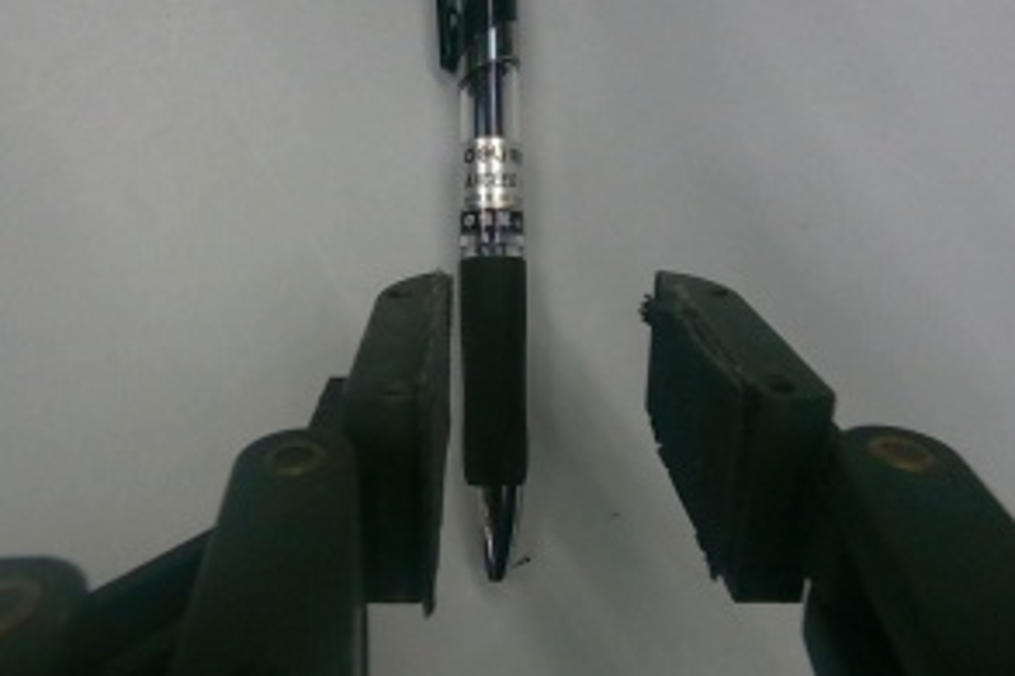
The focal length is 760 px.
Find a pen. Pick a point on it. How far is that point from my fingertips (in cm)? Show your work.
Where the fingertips would meet: pixel (542, 333), depth ≈ 11.2 cm
Pen: pixel (504, 442), depth ≈ 10.9 cm
Ahead = object depth - fingertip depth = 10.9 - 11.2 = -0.3 cm
Right of the fingertips ≈ -0.6 cm
Down from the fingertips ≈ 1.5 cm
Straight-line distance = sqrt(ahead^2 + right^2 + down^2) = sqrt((-0.3)^2 + (-0.6)^2 + 1.5^2) = 1.6 cm
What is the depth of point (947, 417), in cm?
13.6
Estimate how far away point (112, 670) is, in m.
0.057
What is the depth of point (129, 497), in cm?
13.2
